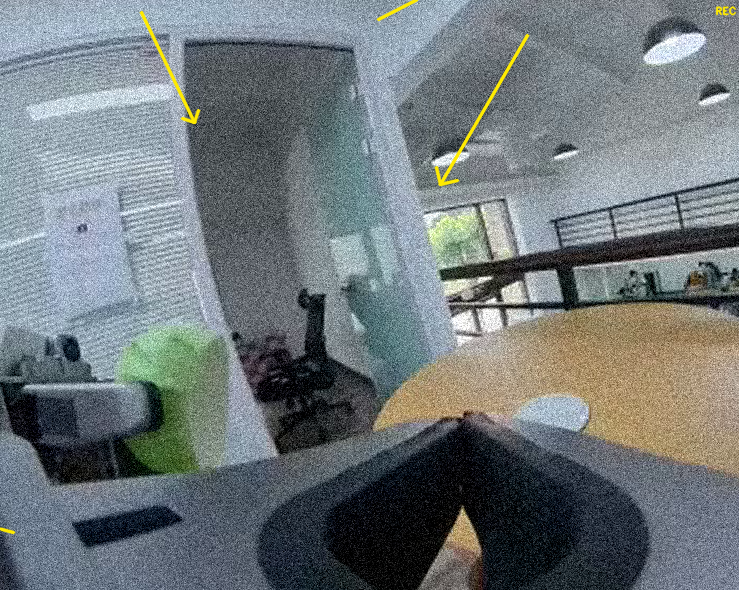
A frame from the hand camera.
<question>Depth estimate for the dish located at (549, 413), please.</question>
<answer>That's 0.54 metres.</answer>
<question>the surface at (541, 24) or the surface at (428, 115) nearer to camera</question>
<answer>Should be the surface at (541, 24).</answer>
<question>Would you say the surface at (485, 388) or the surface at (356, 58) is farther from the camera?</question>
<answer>Probably the surface at (356, 58).</answer>
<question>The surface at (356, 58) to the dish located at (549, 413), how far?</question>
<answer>roughly 1.88 metres</answer>
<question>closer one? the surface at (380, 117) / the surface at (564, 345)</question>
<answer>The surface at (564, 345).</answer>
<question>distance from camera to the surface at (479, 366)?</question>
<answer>Its depth is about 0.93 metres.</answer>
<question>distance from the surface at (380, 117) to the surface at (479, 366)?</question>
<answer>Approximately 1.37 metres.</answer>
